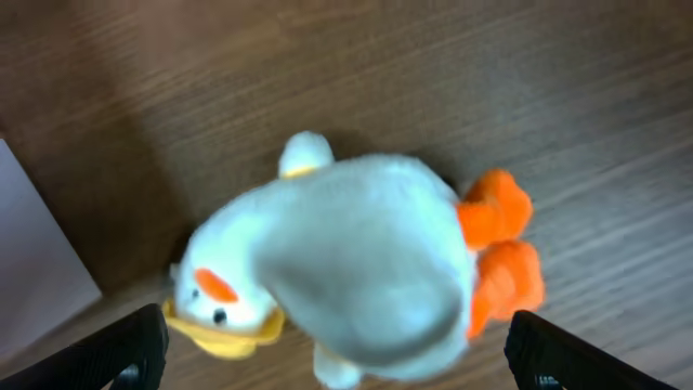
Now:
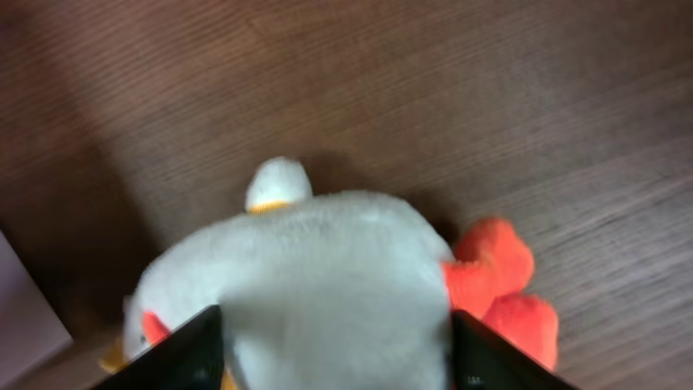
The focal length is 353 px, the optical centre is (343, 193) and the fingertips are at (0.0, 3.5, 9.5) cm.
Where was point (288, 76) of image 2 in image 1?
[307, 64]
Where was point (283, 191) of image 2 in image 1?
[312, 158]
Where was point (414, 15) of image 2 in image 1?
[417, 17]
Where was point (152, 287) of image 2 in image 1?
[202, 247]
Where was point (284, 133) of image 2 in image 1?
[302, 113]
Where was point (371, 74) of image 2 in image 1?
[379, 66]
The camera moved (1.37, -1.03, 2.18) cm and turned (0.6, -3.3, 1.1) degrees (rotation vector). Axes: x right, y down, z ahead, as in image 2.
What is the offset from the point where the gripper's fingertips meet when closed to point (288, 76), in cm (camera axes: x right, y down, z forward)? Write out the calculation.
Same point in image 1: (307, 64)
Lens distortion: small
Corrected for the turn = (307, 64) rotated by (-0.6, 3.3, -1.1) degrees = (325, 69)
Shift in x = 325 − 288 = 37 px
Pixels from centre = 325 − 343 = -18 px
Depth = (focal length × move right − pixels from centre × move ahead) ÷ shift = (353 × 1.37 − (-18) × 2.18) ÷ 37 = (483.61 − (-39.24)) ÷ 37 = 522.85 ÷ 37 = 14.1 cm
Right of the camera = (x − centre x) × depth ÷ focal length = (288 − 343) × 14.1 ÷ 353 = -2.2 cm
Down from the camera = (y − centre y) × depth ÷ focal length = (76 − 193) × 14.1 ÷ 353 = -4.7 cm
From the fingertips = (right, down, depth) − fingertips = (-2.2, -4.7, 14.1) − (0.0, 3.5, 9.5) = (-2.2, -8.2, 4.6) cm
Between the fingers? no
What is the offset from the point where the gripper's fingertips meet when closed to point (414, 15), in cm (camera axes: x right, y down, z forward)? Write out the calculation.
Same point in image 1: (417, 17)
Lens distortion: small
Corrected for the turn = (417, 17) rotated by (-0.6, 3.3, -1.1) degrees = (435, 18)
Shift in x = 435 − 414 = 21 px
Pixels from centre = 435 − 343 = 92 px
Depth = (focal length × move right − pixels from centre × move ahead) ÷ shift = (353 × 1.37 − 92 × 2.18) ÷ 21 = (483.61 − 200.56) ÷ 21 = 283.05 ÷ 21 = 13.5 cm
Right of the camera = (x − centre x) × depth ÷ focal length = (414 − 343) × 13.5 ÷ 353 = 2.7 cm
Down from the camera = (y − centre y) × depth ÷ focal length = (15 − 193) × 13.5 ÷ 353 = -6.8 cm
From the fingertips = (right, down, depth) − fingertips = (2.7, -6.8, 13.5) − (0.0, 3.5, 9.5) = (2.7, -10.3, 4.0) cm
Between the fingers? no
